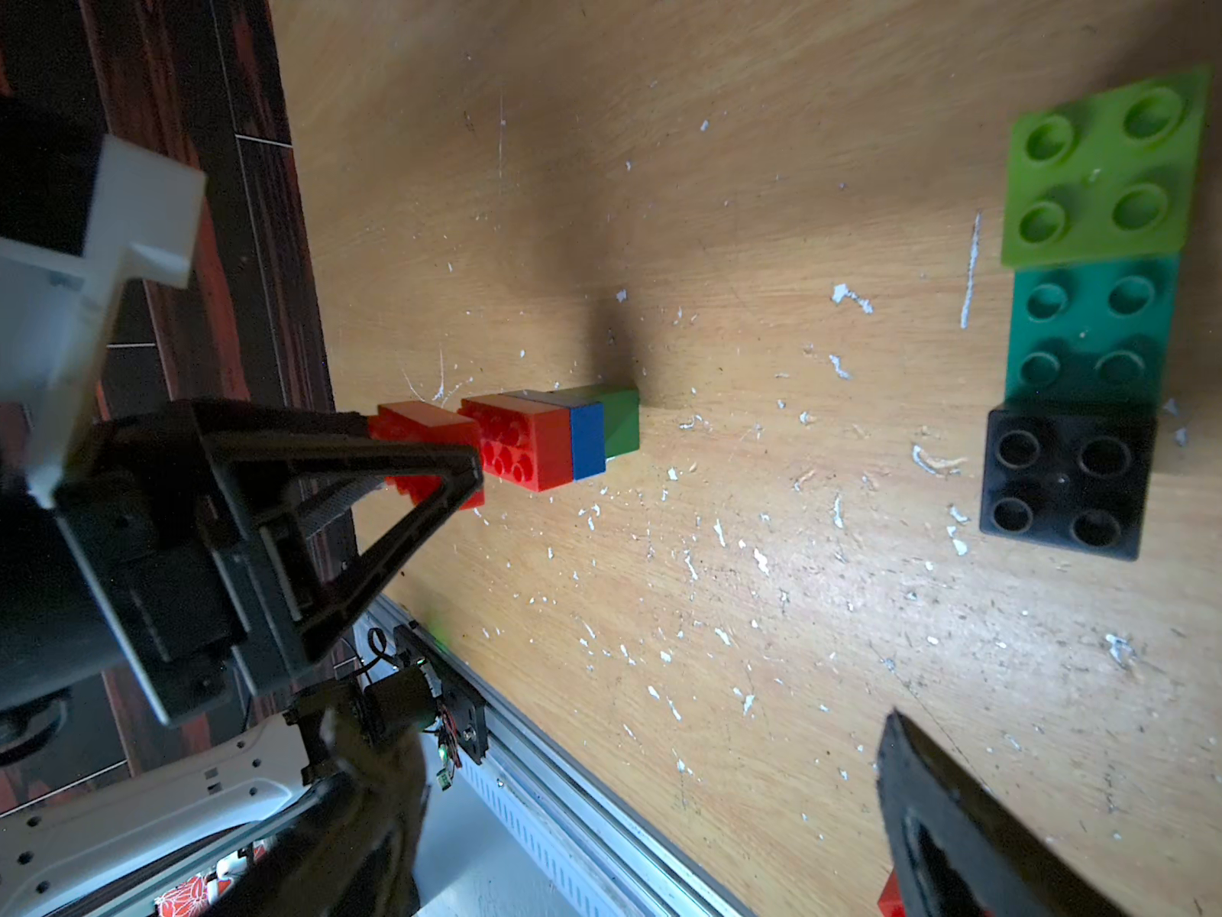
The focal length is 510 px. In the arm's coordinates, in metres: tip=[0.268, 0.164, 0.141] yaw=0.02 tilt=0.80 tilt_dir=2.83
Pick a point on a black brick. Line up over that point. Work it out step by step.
Black brick: pixel (1064, 476)
Spot straight below the gripper: (897, 541)
Offset right in the picture ~ 0.046 m
Offset up in the picture ~ 0.040 m
Picture right, in the arm's axes = (cos(yaw), sin(yaw)) = (cos(0.02), sin(0.02)) = (1.000, 0.020)
Picture up, in the arm's axes = (-sin(yaw), cos(yaw)) = (-0.020, 1.000)
Move = offset right * picture right + offset up * picture up = 0.046 * (1.000, 0.020) + 0.040 * (-0.020, 1.000) = (0.045, 0.041) m
Goal = tip + move = (0.268, 0.164) + (0.045, 0.041) = (0.313, 0.205) m
Distance to move = sqrt(0.045**2 + 0.041**2) = 0.061 m
Lined up before moving (within 0.02 m)? 0.061 >= 0.02, so no
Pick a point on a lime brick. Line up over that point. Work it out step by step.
Lime brick: pixel (1102, 166)
Spot straight below the gripper: (897, 541)
Offset right in the picture ~ 0.042 m
Offset up in the picture ~ 0.102 m
Picture right, in the arm's axes = (cos(yaw), sin(yaw)) = (cos(0.02), sin(0.02)) = (1.000, 0.020)
Picture up, in the arm's axes = (-sin(yaw), cos(yaw)) = (-0.020, 1.000)
Move = offset right * picture right + offset up * picture up = 0.042 * (1.000, 0.020) + 0.102 * (-0.020, 1.000) = (0.040, 0.103) m
Goal = tip + move = (0.268, 0.164) + (0.040, 0.103) = (0.308, 0.267) m
Distance to move = sqrt(0.040**2 + 0.103**2) = 0.110 m
Lined up before moving (within 0.02 m)? 0.110 >= 0.02, so no
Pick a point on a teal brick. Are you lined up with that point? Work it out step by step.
Teal brick: pixel (1087, 333)
Spot straight below the gripper: (897, 541)
Offset right in the picture ~ 0.043 m
Offset up in the picture ~ 0.071 m
Picture right, in the arm's axes = (cos(yaw), sin(yaw)) = (cos(0.02), sin(0.02)) = (1.000, 0.020)
Picture up, in the arm's axes = (-sin(yaw), cos(yaw)) = (-0.020, 1.000)
Move = offset right * picture right + offset up * picture up = 0.043 * (1.000, 0.020) + 0.071 * (-0.020, 1.000) = (0.042, 0.072) m
Goal = tip + move = (0.268, 0.164) + (0.042, 0.072) = (0.310, 0.236) m
Distance to move = sqrt(0.042**2 + 0.072**2) = 0.083 m
Lined up (within 0.02 m)? 0.083 >= 0.02, so no
